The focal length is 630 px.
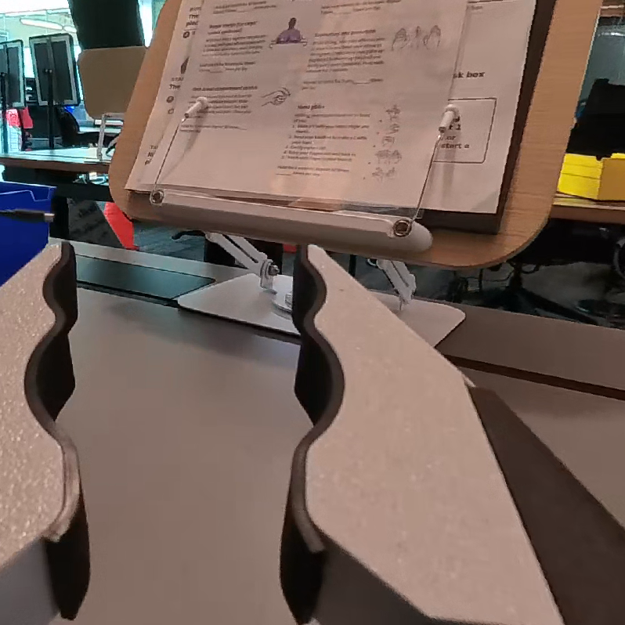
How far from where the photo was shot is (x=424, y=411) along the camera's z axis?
0.301 ft

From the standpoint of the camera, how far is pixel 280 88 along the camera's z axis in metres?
0.489

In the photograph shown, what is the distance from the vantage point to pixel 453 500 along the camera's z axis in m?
0.079

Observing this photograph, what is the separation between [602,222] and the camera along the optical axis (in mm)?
1680

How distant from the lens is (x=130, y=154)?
1.706 feet

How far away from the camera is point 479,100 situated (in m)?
0.441

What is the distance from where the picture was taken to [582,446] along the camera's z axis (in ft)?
1.264

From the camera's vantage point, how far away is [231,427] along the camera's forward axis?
35.5 cm
